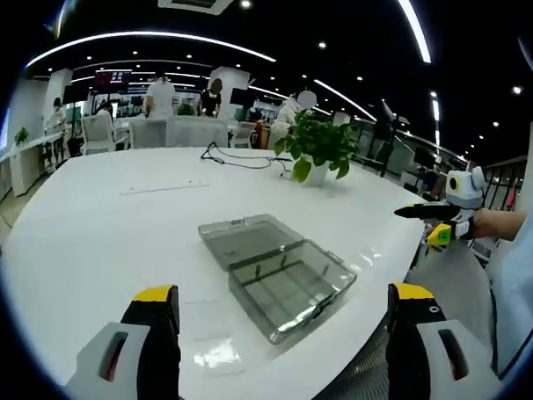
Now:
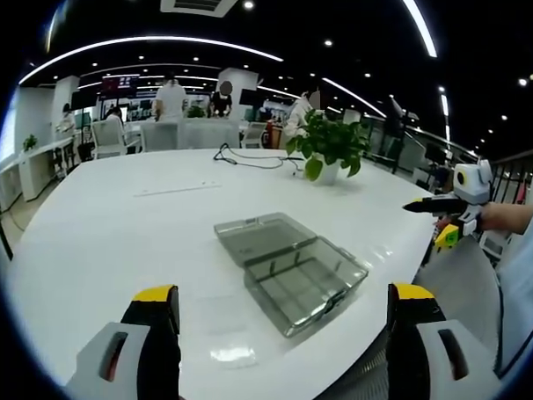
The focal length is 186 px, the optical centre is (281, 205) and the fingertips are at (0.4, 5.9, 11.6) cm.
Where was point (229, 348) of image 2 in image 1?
[215, 354]
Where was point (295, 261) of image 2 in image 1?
[281, 265]
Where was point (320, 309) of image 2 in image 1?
[308, 313]
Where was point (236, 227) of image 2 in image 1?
[221, 228]
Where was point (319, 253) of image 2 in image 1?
[306, 256]
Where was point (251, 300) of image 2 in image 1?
[236, 304]
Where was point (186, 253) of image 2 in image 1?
[170, 255]
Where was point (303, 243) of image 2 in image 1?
[289, 246]
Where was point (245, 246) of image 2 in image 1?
[231, 249]
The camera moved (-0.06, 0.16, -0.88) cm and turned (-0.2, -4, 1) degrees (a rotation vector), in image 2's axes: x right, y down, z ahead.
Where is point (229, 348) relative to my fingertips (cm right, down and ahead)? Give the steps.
Same point in image 1: (215, 354)
Lens distortion: too large to triangulate
Depth by eye: about 16.2 cm
Right of the camera: about -6.0 cm
Down from the camera: about 16.5 cm
From the fingertips = (right, down, depth) - fingertips = (-6.0, 16.5, 16.2) - (0.4, 5.9, 11.6) = (-6.4, 10.6, 4.6) cm
Between the fingers? no
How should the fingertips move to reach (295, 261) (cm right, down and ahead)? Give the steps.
Same point in image 1: (281, 265)
Lens distortion: small
Without the rotation = (281, 265) rotated by (0.2, 4, -1) degrees = (295, 264)
Disparity in y = 264 - 261 = 3 px, too small to triangulate
Depth by eye: about 31.1 cm
Right of the camera: about 2.3 cm
Down from the camera: about 9.7 cm
From the fingertips = (right, down, depth) - fingertips = (2.3, 9.7, 31.1) - (0.4, 5.9, 11.6) = (1.9, 3.8, 19.5) cm
Between the fingers? no
